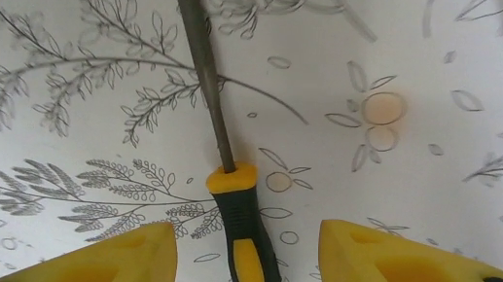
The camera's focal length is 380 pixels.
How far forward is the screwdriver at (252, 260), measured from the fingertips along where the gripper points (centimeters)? I'd say 2.1 centimeters.
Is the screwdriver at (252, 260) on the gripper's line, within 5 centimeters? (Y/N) Y.
